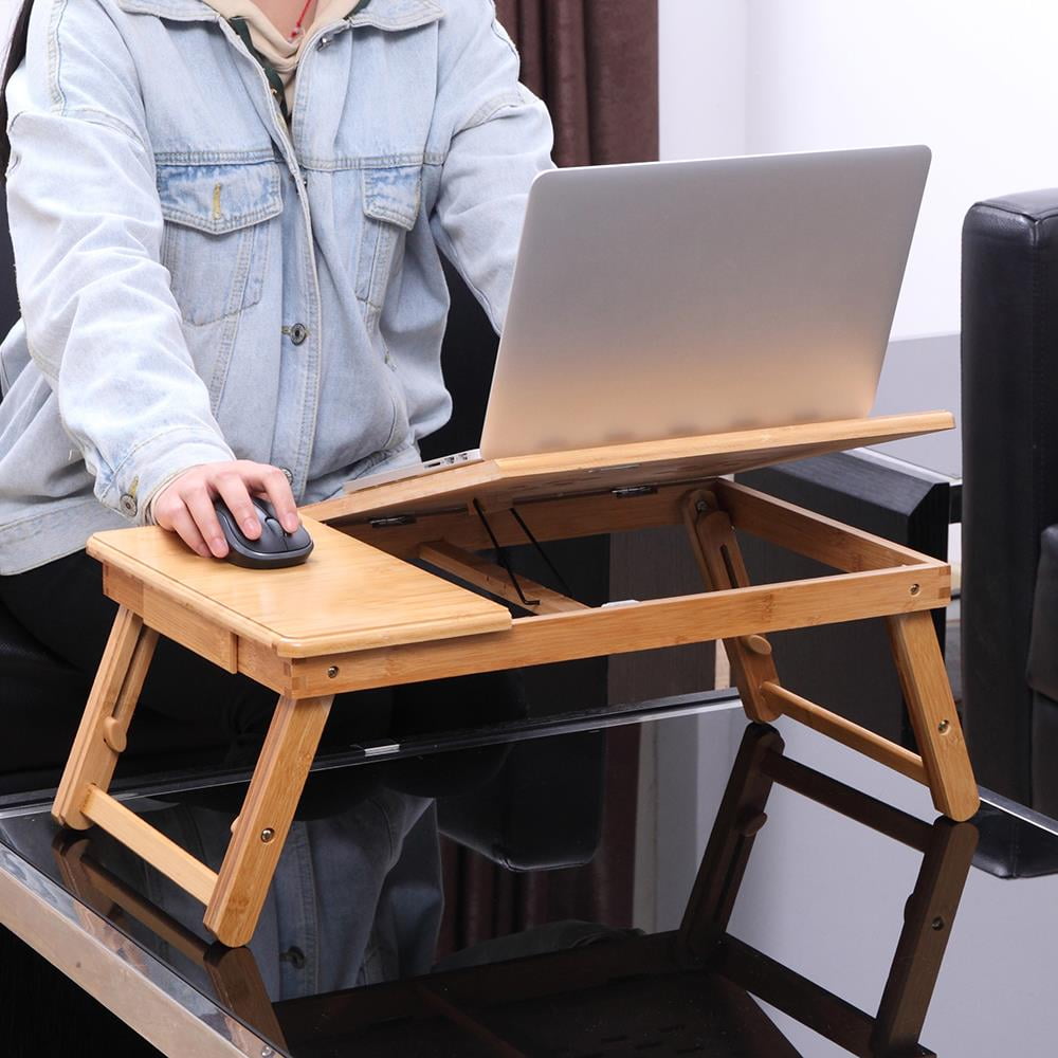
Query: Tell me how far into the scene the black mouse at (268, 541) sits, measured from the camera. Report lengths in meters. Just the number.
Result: 1.767
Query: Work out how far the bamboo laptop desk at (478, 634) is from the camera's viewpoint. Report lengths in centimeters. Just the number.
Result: 170.2
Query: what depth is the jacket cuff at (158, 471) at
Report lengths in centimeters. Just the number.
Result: 184.2
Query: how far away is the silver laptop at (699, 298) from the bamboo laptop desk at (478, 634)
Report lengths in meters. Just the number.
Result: 0.271
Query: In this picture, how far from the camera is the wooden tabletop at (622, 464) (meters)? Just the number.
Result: 1.784
